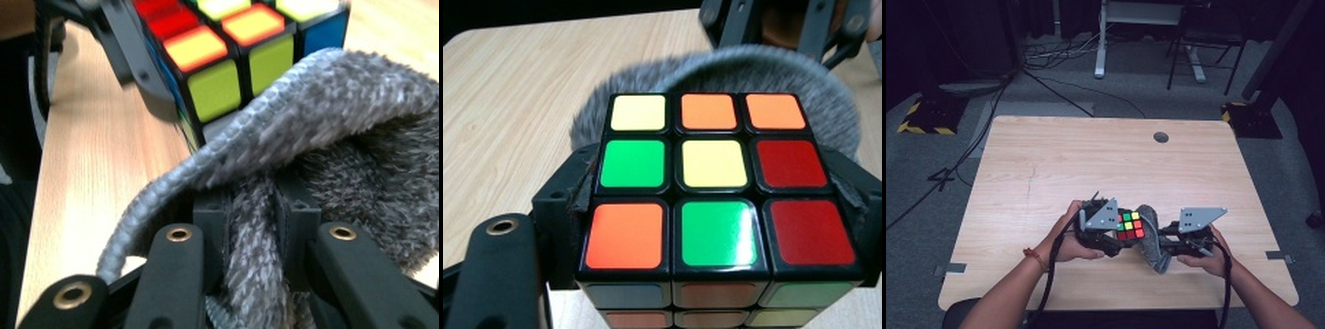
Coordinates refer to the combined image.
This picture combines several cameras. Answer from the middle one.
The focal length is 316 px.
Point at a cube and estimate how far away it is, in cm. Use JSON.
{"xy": [716, 179], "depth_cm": 7.8}
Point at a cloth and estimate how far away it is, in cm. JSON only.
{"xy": [810, 79], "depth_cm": 12.0}
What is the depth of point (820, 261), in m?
0.066
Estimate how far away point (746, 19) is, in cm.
14.4
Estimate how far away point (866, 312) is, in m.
0.175
